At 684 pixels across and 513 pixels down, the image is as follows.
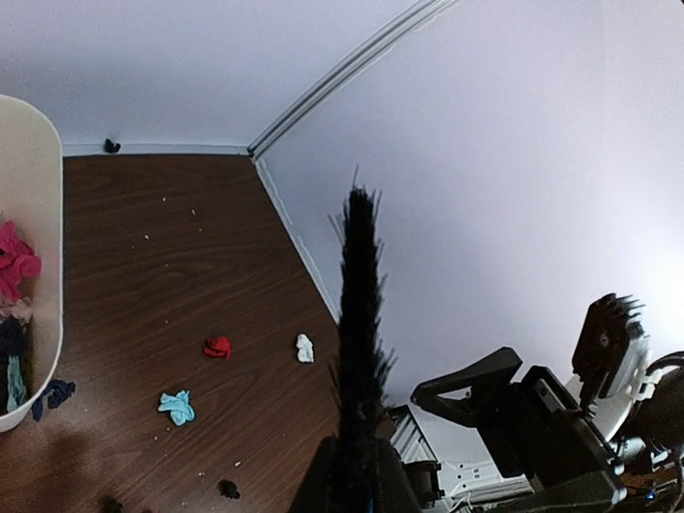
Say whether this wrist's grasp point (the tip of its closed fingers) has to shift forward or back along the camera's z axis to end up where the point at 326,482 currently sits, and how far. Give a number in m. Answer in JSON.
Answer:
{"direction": "back", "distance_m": 0.025}

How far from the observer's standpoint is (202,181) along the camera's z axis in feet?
2.070

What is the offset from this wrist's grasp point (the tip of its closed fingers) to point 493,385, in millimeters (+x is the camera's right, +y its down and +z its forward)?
(95, 27, 129)

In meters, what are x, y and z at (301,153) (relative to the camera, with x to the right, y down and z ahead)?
(-0.112, -0.258, 0.786)

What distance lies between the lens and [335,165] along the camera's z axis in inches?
29.66

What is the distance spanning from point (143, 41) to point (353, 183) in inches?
19.33

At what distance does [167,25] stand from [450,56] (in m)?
0.501

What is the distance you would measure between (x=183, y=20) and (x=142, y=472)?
58.2 centimetres

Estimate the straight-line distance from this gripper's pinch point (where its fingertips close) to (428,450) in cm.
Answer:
82.4

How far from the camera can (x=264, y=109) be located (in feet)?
2.316

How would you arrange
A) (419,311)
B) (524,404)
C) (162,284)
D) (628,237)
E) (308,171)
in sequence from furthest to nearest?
1. (308,171)
2. (419,311)
3. (628,237)
4. (162,284)
5. (524,404)

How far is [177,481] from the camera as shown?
0.360 meters

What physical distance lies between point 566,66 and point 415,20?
30.4cm

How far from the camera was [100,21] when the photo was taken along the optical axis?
0.293 metres

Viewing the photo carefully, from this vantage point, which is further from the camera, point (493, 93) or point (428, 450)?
point (428, 450)

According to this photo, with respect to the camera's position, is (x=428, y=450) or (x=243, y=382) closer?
(x=243, y=382)

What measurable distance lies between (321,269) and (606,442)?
0.684m

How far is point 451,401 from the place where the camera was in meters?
0.232

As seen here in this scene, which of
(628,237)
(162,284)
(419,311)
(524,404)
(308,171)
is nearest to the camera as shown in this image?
(524,404)

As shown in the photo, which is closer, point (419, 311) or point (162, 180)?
point (162, 180)

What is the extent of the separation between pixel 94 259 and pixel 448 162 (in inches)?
24.16

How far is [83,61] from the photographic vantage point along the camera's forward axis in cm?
32.7

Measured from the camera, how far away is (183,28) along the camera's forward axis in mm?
386

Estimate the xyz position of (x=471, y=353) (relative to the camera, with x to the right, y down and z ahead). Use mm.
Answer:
(248, 177, 697)

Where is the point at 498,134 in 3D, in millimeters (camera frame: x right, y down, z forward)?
(269, -243, 589)

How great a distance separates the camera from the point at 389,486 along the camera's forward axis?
6.7 centimetres

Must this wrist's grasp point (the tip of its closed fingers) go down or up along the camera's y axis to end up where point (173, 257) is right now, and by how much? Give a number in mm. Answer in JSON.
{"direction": "up", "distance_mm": 69}
